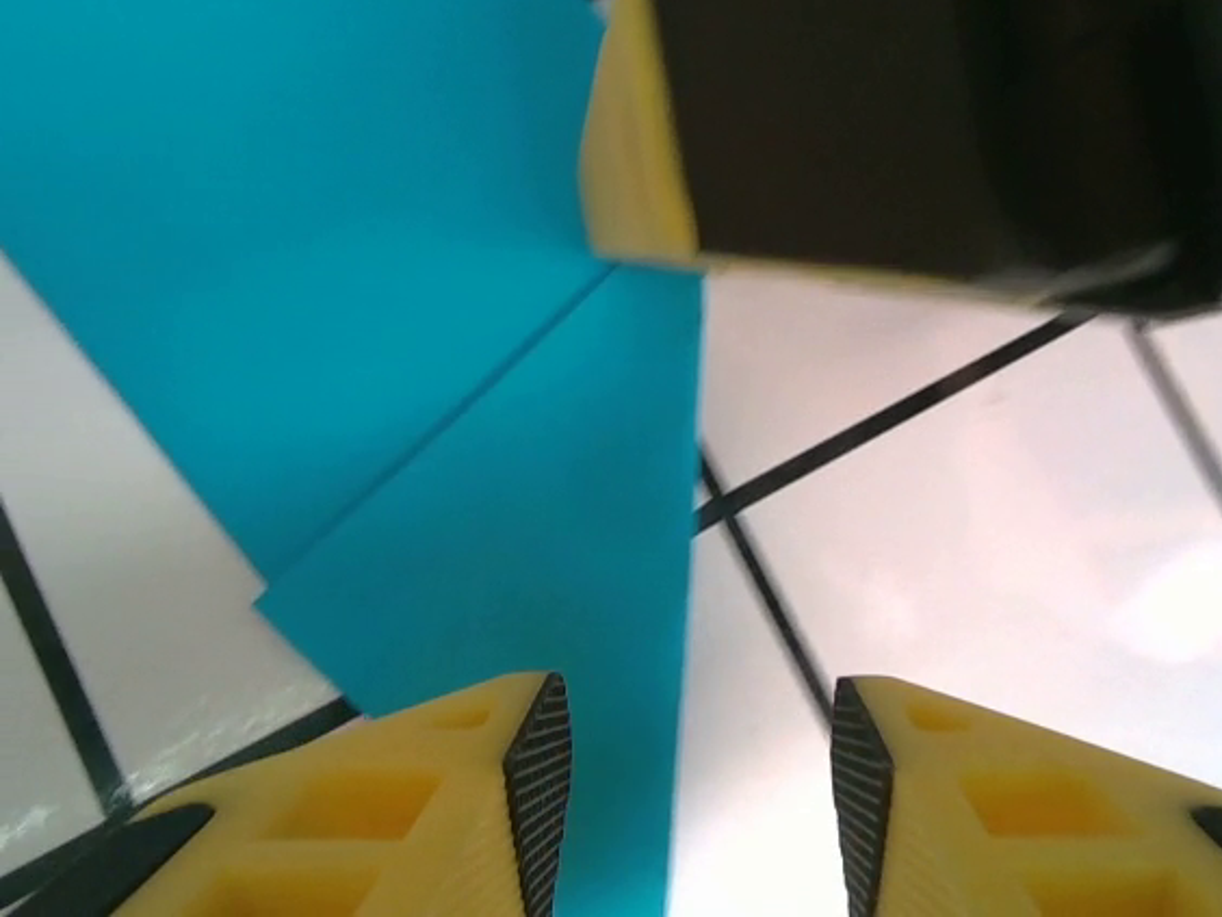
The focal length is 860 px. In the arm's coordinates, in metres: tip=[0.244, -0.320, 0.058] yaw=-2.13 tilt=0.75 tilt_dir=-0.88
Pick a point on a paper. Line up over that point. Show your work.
Paper: pixel (391, 311)
Where the gripper would land: (614, 680)
Offset right in the image ≈ -0.040 m
Offset up in the image ≈ 0.060 m
Image right, in the arm's axes = (cos(yaw), sin(yaw)) = (cos(-2.13), sin(-2.13)) = (-0.531, -0.848)
Image up, in the arm's axes = (-sin(yaw), cos(yaw)) = (0.848, -0.531)
Move = offset right × image right + offset up × image up = -0.040 × (-0.531, -0.848) + 0.060 × (0.848, -0.531) = (0.072, 0.002) m
New position = tip + move = (0.244, -0.320) + (0.072, 0.002) = (0.316, -0.318) m
Length of the move = √(0.072² + 0.002²) = 0.072 m
Lined up before the move (within 0.02 m)? 0.072 ≥ 0.02, so no
